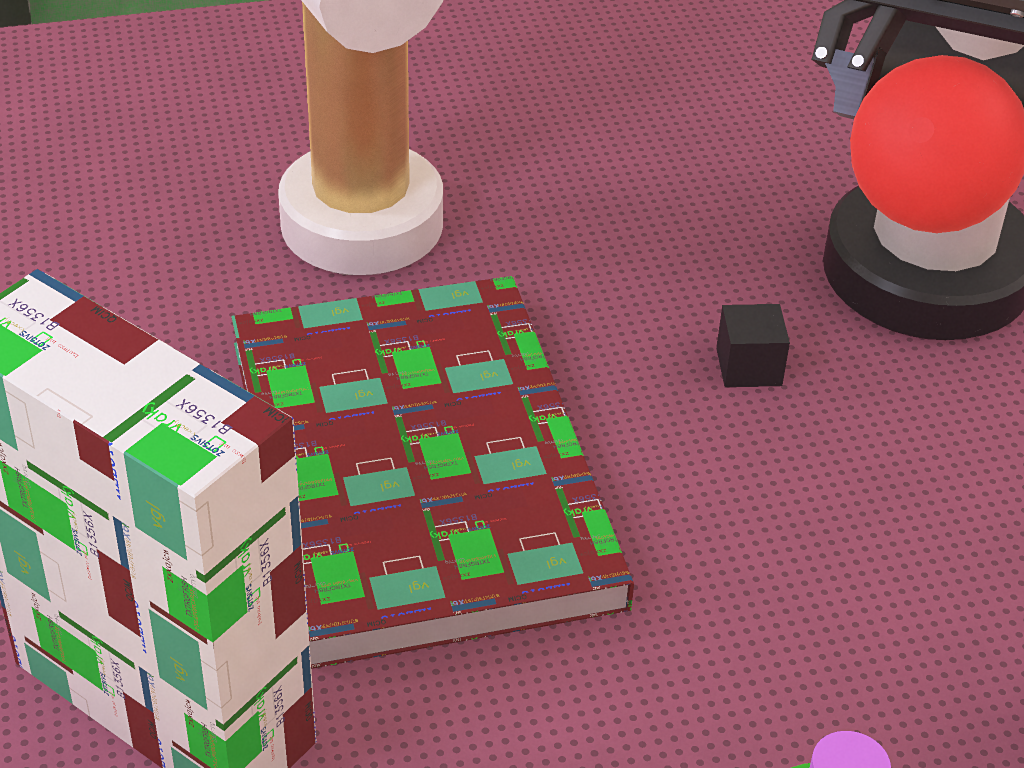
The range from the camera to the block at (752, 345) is 42.3 inches.
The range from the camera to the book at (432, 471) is 39.7 inches.
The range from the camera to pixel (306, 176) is 46.2 inches.
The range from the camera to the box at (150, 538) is 30.0 inches.
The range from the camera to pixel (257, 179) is 48.3 inches.
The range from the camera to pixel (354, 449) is 40.1 inches.
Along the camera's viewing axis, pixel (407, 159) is 45.4 inches out.
